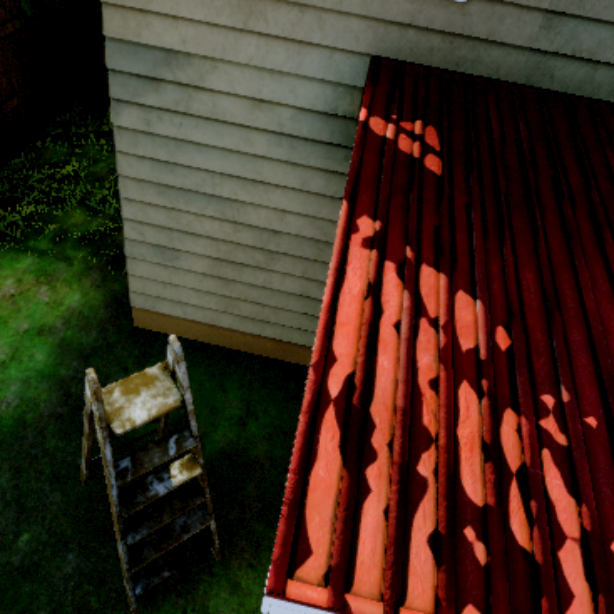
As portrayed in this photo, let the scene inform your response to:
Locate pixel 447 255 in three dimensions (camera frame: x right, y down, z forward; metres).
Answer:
(0.67, -0.26, 2.55)

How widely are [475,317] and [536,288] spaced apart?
1.24 feet

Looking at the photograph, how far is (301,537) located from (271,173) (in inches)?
125

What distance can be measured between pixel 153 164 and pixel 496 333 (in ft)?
11.0

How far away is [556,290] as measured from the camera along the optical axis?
8.23ft

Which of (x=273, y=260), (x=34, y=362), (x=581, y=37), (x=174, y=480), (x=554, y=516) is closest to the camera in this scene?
(x=554, y=516)

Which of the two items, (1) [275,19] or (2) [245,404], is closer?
(1) [275,19]

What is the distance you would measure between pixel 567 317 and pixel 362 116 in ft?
5.28

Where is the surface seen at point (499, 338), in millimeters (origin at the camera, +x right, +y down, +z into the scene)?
(818, 118, 2341)

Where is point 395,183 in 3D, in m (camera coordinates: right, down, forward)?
(0.48, -0.68, 2.83)

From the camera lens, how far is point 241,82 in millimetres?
3843

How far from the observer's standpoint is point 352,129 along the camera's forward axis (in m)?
3.99

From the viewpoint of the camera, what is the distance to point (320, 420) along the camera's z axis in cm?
204

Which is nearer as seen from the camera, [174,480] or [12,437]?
[174,480]

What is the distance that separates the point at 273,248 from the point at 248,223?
13.8 inches

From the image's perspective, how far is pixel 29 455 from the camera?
511 cm

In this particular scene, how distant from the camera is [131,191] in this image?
4.77 metres

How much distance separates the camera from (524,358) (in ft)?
7.45

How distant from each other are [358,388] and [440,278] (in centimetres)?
71

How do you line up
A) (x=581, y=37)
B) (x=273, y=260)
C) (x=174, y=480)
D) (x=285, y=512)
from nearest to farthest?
(x=285, y=512)
(x=581, y=37)
(x=174, y=480)
(x=273, y=260)

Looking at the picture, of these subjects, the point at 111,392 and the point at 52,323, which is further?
the point at 52,323

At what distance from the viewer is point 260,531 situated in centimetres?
500

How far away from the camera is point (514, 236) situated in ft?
8.88
